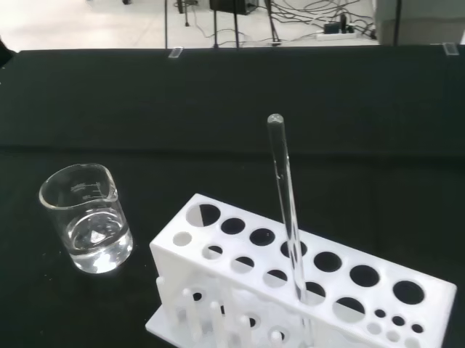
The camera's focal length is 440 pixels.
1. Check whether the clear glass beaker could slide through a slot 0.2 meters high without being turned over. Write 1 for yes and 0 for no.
1
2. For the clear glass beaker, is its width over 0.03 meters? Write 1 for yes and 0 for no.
1
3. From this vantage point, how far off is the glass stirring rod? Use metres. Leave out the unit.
0.215
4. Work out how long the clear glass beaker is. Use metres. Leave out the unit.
0.115
